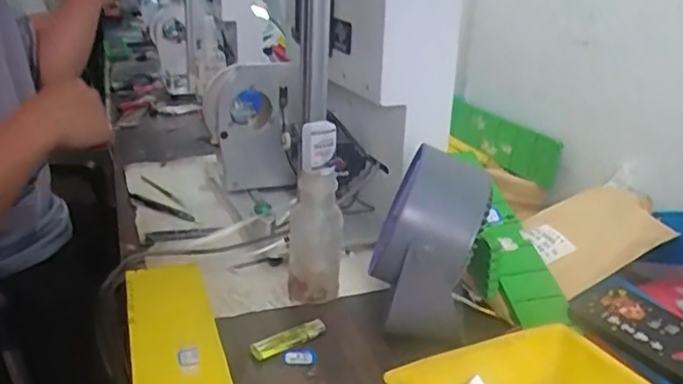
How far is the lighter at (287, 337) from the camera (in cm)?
62.5
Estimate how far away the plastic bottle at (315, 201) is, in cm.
69.8
